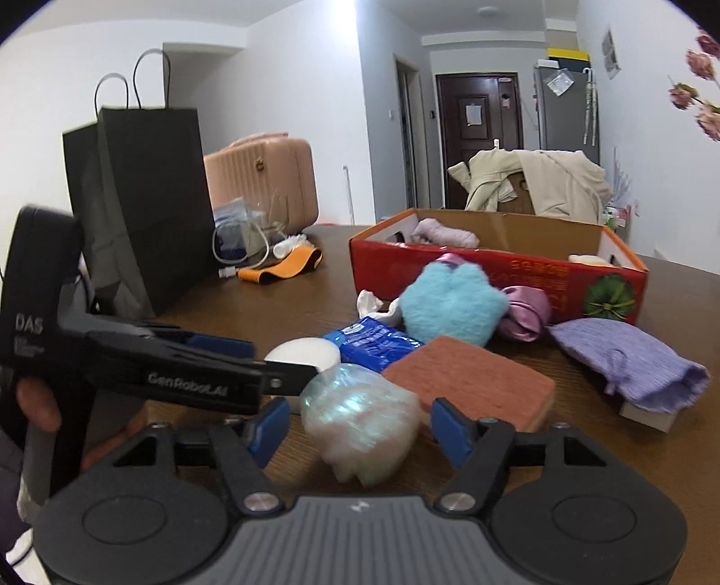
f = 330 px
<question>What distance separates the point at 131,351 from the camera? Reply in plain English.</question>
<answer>The point at 131,351 has a depth from the camera of 11.9 centimeters.</answer>
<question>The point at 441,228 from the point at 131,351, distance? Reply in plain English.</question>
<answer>Measured in 3D, the distance from the point at 441,228 to the point at 131,351 is 47.7 centimeters.</answer>
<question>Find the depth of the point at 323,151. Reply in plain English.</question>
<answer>The point at 323,151 sits 278.2 centimeters from the camera.</answer>
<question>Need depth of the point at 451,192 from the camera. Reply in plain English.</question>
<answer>From where the picture was taken, the point at 451,192 is about 447.2 centimeters away.</answer>
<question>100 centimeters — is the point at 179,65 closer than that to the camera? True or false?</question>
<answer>false</answer>
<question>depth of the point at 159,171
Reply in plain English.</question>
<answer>Seen from the camera, the point at 159,171 lies at a depth of 41.7 centimeters.</answer>
